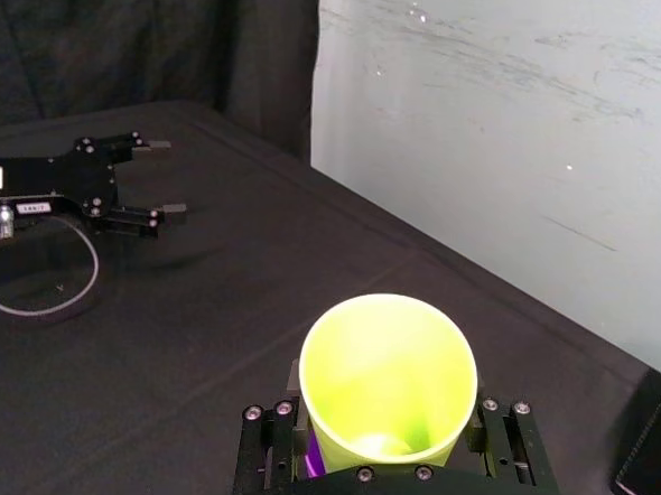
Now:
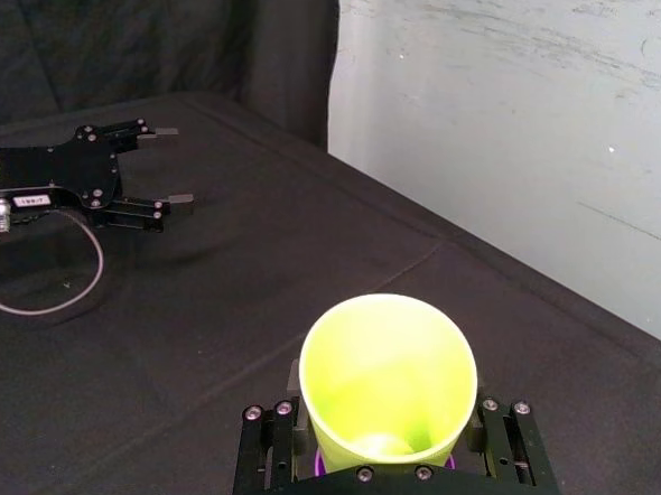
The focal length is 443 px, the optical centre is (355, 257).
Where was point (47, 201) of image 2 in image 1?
[48, 208]
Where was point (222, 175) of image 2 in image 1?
[207, 184]
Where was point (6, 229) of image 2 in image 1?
[10, 234]
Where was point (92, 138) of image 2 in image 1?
[90, 149]
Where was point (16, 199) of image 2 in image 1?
[18, 207]
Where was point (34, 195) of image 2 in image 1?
[35, 203]
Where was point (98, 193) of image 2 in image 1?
[97, 202]
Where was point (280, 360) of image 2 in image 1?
[267, 358]
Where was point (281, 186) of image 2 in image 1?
[264, 196]
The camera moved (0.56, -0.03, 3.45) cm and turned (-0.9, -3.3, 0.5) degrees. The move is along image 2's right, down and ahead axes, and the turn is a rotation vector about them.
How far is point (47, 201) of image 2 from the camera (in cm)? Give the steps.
Same point in image 1: (48, 208)
Lens distortion: small
Corrected for the turn = (48, 208) rotated by (0.9, 3.3, -0.5) degrees = (83, 205)
Disparity in x = 83 − 47 = 36 px
Pixels from centre = 83 − 355 = -272 px
Depth = (focal length × move right − pixels from centre × move ahead) / disparity = (443 × 0.56 − (-272) × 3.45) / 36 = (248.08 − (-938.4)) / 36 = 1186.48 / 36 = 33.0 cm
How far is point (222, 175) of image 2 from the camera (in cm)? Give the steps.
Same point in image 1: (207, 184)
Lens distortion: small
Corrected for the turn = (207, 184) rotated by (0.9, 3.3, -0.5) degrees = (234, 179)
Disparity in x = 234 − 222 = 12 px
Pixels from centre = 234 − 355 = -121 px
Depth = (focal length × move right − pixels from centre × move ahead) / disparity = (443 × 0.56 − (-121) × 3.45) / 12 = (248.08 − (-417.45)) / 12 = 665.53 / 12 = 55.5 cm
